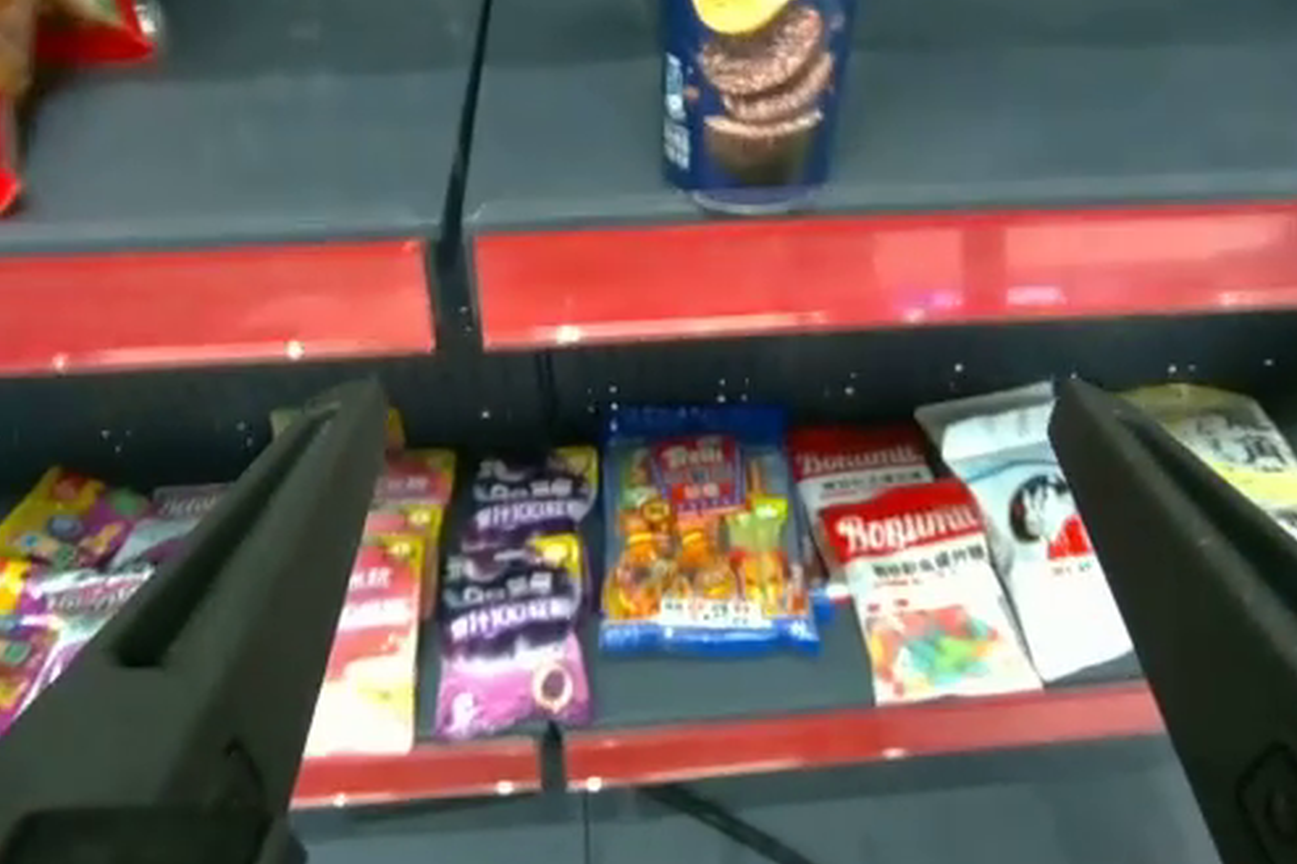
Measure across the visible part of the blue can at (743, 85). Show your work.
Real span ~ 5.8 cm
Endpoints: (665, 85), (841, 85)
Span in pixels = 841 - 665 = 176 px
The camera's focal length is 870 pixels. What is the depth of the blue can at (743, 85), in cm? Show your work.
Depth = focal length * real span / span in pixels = 870 * 5.8 / 176 = 28.7 cm
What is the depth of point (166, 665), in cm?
7.8
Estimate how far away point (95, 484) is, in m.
0.754
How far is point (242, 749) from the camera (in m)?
0.080
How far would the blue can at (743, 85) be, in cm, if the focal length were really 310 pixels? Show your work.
Depth = focal length * real span / span in pixels = 310 * 5.8 / 176 = 10.2 cm
